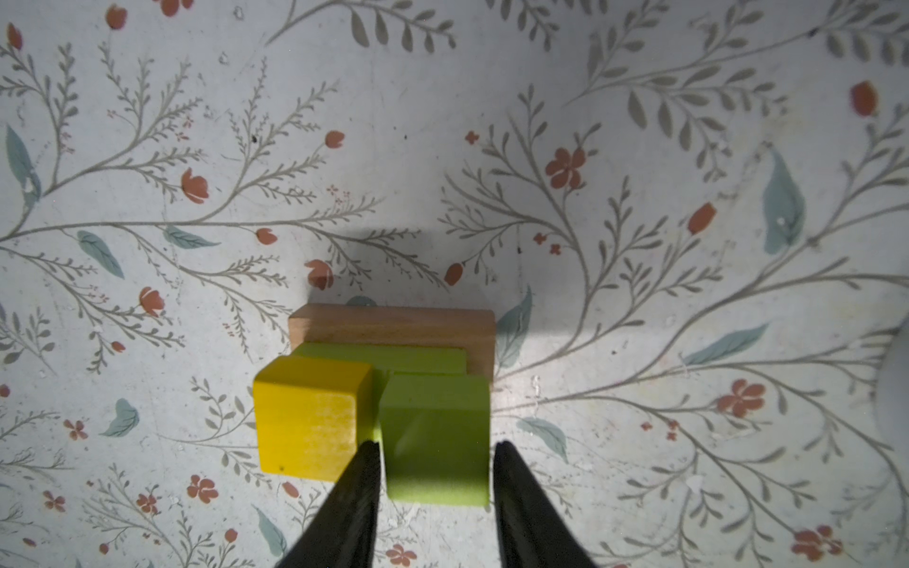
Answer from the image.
Should the gripper move right or left so that it ends up farther from the yellow cube seen at x=310, y=395?
right

Which vertical direction in the frame moves the gripper away from the green cube seen at x=433, y=411?
down

i want the yellow cube seen at x=310, y=395 where the green cube seen at x=433, y=411 is. how far left/right, up/down and forward/back in camera terms?
1.3 inches right, 0.1 inches down, 0.1 inches back

